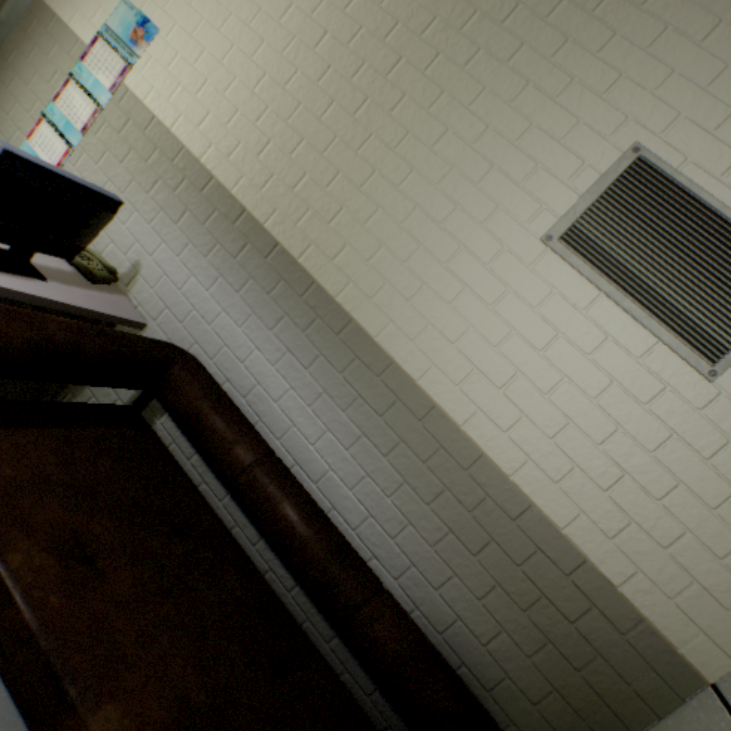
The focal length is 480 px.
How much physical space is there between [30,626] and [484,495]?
143 cm

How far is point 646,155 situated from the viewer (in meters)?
1.69

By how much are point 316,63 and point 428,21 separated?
1.64ft

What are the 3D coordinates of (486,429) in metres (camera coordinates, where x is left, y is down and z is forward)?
(-0.45, 0.24, 1.77)

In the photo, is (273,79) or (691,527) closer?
(691,527)

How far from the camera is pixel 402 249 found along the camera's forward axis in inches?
77.0

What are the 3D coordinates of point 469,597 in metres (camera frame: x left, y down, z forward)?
(-0.39, 0.87, 1.71)

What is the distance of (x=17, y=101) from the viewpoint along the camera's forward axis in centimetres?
281

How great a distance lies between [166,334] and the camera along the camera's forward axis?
230 centimetres

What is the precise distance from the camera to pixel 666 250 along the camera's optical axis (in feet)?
5.35

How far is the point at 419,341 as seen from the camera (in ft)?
6.20

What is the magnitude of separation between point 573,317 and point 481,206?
0.56 meters

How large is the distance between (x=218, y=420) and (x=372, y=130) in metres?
1.38

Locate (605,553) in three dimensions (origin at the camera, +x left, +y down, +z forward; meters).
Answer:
(-0.83, 0.65, 1.59)

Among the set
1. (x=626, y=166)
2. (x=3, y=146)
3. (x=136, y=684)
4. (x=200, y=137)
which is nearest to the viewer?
(x=136, y=684)

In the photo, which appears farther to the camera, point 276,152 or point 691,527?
point 276,152

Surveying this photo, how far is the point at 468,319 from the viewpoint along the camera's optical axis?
1835mm

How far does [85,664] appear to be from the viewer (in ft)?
3.97

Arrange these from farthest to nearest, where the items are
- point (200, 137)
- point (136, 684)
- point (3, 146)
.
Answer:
point (200, 137) → point (3, 146) → point (136, 684)

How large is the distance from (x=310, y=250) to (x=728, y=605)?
1.98m

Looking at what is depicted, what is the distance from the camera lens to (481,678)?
1.66 meters

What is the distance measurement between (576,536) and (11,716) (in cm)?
195

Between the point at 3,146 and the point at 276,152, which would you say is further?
the point at 276,152
